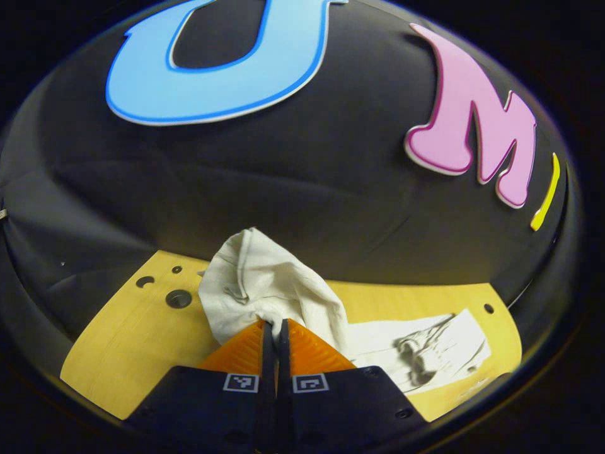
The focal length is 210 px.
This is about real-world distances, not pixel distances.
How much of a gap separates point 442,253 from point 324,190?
0.278m

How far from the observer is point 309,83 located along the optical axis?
0.146m

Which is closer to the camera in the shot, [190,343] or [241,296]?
[241,296]

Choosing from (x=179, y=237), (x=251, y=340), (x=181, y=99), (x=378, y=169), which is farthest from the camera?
(x=179, y=237)

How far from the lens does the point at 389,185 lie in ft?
0.743

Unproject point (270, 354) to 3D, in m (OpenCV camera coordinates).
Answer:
(-0.014, 0.075, 0.084)

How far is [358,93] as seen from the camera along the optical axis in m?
0.150

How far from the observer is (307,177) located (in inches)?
8.96

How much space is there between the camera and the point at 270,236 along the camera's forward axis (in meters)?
0.317

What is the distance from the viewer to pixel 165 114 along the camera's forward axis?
0.150m

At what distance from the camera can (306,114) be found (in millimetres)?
171

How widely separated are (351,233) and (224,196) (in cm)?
19.3

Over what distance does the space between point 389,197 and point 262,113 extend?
18.4 centimetres

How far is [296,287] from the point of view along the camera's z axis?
0.156m

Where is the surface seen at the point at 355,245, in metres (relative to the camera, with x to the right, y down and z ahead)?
(0.085, 0.033, 0.316)

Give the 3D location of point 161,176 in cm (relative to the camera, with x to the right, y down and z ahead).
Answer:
(-19.9, -8.6, 22.9)

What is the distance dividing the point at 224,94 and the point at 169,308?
0.391 metres

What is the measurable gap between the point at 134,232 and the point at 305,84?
0.461 m

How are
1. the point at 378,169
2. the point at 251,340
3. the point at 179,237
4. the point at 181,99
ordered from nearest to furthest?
the point at 251,340, the point at 181,99, the point at 378,169, the point at 179,237

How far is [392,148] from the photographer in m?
0.191

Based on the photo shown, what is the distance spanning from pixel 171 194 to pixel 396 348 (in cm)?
48.4

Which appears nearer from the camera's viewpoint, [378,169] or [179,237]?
[378,169]

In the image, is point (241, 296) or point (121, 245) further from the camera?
point (121, 245)
